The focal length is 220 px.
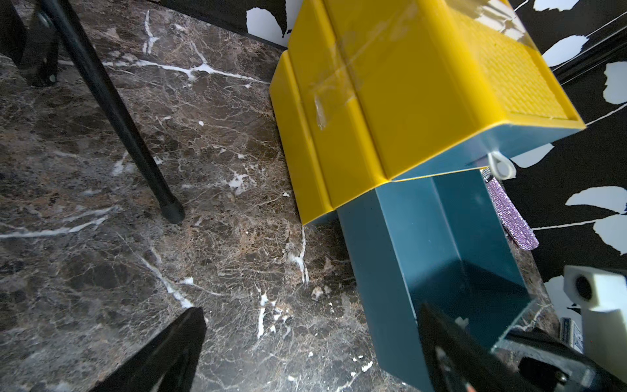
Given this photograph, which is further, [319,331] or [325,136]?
[319,331]

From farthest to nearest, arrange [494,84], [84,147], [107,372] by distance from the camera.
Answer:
[84,147], [107,372], [494,84]

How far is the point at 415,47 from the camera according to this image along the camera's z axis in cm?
13.5

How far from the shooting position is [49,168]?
0.200 meters

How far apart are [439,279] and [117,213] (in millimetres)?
361

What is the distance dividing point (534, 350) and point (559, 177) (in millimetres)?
615

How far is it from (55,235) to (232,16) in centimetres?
37.0

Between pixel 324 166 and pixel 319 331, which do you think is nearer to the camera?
pixel 324 166

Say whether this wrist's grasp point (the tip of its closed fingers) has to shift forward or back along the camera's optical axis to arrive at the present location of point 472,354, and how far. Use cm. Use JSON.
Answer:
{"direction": "back", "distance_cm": 3.0}

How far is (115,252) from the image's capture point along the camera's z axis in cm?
20.0

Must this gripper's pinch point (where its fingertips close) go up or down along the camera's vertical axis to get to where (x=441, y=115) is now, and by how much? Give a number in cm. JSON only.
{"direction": "up", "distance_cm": 9.1}

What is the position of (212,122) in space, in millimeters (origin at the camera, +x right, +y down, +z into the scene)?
(-124, -82, 284)

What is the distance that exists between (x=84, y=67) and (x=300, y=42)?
0.190 m

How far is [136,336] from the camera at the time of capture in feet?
0.617

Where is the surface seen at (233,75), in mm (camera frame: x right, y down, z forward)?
(-109, -158, 324)

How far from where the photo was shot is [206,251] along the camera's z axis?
0.233 m

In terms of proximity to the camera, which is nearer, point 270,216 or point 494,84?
point 494,84

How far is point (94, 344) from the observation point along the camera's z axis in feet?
0.578

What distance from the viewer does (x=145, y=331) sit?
0.191 meters

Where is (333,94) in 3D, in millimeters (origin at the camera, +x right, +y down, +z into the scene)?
(24, -84, 205)

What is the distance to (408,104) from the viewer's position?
0.470 feet

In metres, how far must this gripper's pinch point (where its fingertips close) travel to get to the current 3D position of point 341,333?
0.210

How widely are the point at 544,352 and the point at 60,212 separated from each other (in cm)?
42.6

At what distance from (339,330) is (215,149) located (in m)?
0.259

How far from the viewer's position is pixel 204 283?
223 mm

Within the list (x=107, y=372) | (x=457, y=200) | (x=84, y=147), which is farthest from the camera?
(x=457, y=200)

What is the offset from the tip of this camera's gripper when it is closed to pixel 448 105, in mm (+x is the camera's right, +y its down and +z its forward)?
(79, -95, 28)
